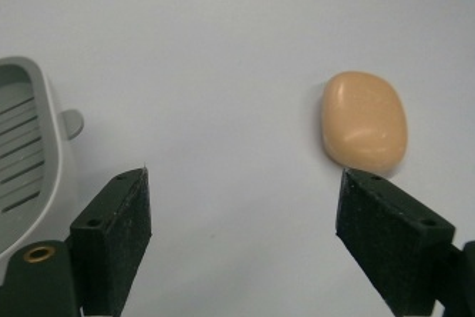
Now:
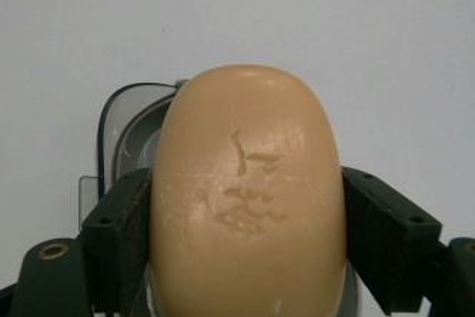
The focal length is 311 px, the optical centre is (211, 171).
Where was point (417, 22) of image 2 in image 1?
[216, 24]
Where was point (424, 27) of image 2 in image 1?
[221, 27]
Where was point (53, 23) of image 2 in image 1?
out of view
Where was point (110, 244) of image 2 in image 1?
on the gripper
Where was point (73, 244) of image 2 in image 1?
on the gripper
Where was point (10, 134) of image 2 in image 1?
out of view
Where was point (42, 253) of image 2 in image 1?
on the gripper
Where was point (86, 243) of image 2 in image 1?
on the gripper
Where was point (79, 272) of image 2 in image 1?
on the gripper
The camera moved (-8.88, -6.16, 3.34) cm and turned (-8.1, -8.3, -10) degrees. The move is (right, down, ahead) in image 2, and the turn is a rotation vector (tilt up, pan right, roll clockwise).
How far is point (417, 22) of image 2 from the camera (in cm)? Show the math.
In image 1: (216, 24)
Lens distortion: small
Without the rotation = (216, 24) rotated by (8.1, 8.3, 10) degrees = (296, -30)
Disparity in x = 296 - 417 = -121 px
Pixels from centre = 296 - 211 = 85 px
Depth = (focal length * move right - pixels from centre * move ahead) / disparity = (311 * (-8.88) - 85 * 3.34) / (-121) = (-2761.68 - 283.9) / (-121) = -3045.58 / (-121) = 25.2 cm
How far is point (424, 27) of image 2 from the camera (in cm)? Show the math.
In image 1: (221, 27)
Lens distortion: small
Without the rotation = (221, 27) rotated by (8.1, 8.3, 10) degrees = (301, -26)
Disparity in x = 301 - 424 = -123 px
Pixels from centre = 301 - 211 = 90 px
Depth = (focal length * move right - pixels from centre * move ahead) / disparity = (311 * (-8.88) - 90 * 3.34) / (-123) = (-2761.68 - 300.6) / (-123) = -3062.28 / (-123) = 24.9 cm
